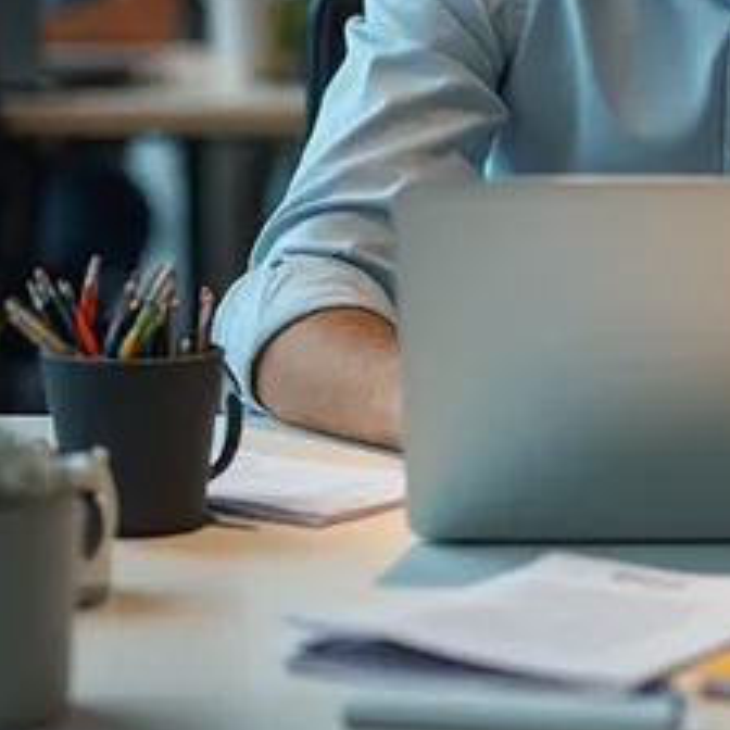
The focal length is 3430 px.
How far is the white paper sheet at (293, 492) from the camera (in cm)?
197.3
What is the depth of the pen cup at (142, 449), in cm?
185.5
